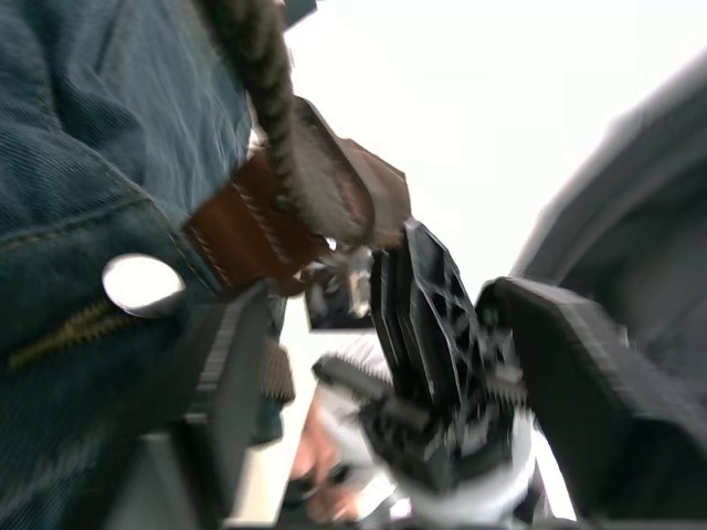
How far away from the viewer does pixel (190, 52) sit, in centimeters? Around 27.4 cm.
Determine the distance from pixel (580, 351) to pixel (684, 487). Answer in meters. Roughly 0.021 m in a straight line.
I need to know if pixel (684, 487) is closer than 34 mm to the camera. No.
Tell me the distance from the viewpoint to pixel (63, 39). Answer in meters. 0.142 m, roughly.
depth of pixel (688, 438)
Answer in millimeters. Roughly 54 mm.
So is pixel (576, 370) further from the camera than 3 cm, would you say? Yes.
